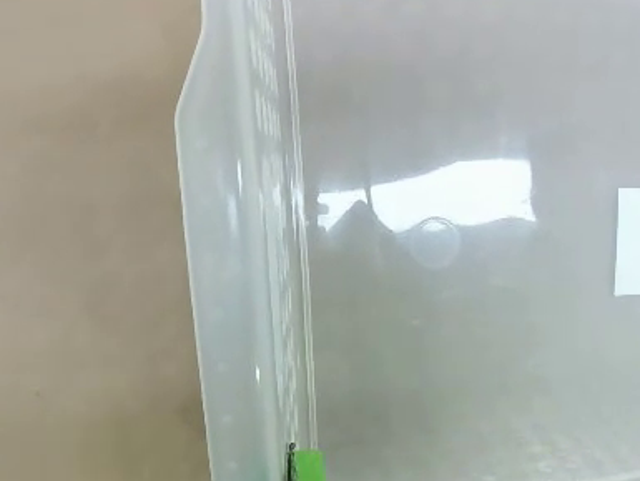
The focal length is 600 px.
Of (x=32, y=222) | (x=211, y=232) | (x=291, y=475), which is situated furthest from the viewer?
(x=32, y=222)

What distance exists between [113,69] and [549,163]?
0.133 metres

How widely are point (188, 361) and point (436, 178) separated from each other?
92 millimetres

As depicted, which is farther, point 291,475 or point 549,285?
point 549,285

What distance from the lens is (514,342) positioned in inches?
7.17

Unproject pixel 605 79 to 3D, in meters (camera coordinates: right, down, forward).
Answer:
(0.092, -0.053, 0.174)

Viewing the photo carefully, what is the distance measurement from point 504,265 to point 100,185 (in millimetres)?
124

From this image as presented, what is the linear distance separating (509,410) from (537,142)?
0.280 ft

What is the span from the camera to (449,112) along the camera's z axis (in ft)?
0.566

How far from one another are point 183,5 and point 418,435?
0.150 metres

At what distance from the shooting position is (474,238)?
0.177 metres

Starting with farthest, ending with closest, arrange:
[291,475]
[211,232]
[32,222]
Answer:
[32,222]
[291,475]
[211,232]

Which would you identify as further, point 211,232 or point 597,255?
point 597,255

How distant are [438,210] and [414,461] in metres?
0.081

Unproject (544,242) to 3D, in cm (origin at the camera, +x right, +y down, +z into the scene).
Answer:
(7.0, -0.1, 17.9)

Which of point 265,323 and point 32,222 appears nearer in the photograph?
point 265,323

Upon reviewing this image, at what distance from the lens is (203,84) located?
3.70 inches

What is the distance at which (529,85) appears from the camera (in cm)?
17.3

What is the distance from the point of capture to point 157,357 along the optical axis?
0.178m

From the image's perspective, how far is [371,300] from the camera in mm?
178

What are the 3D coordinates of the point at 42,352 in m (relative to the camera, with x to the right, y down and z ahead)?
(-0.088, 0.035, 0.176)

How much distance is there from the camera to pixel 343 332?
17.9 centimetres

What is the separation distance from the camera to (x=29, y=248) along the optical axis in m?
0.171
